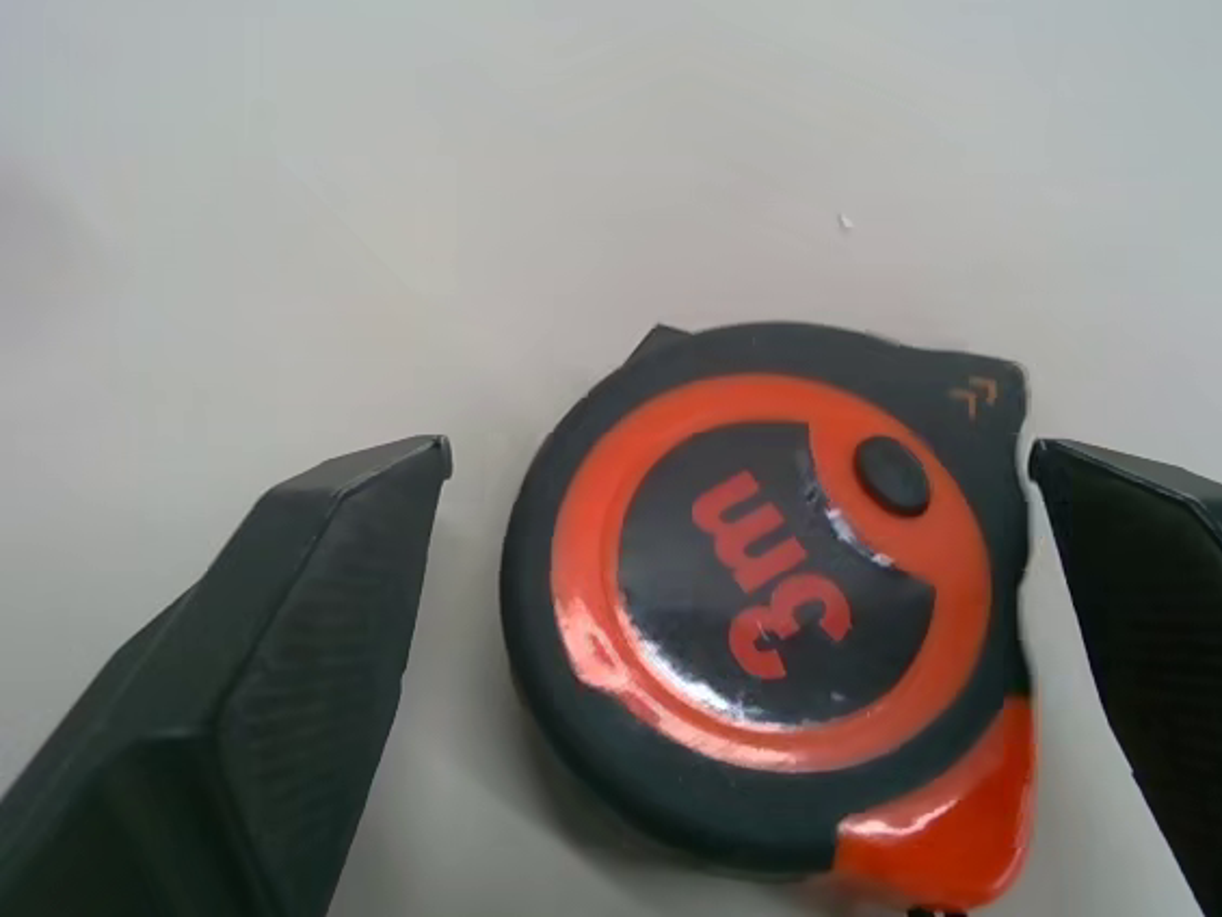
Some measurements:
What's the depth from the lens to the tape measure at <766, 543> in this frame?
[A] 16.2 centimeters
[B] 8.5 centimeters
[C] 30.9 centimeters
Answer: B
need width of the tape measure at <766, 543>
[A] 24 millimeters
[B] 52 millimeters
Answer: B
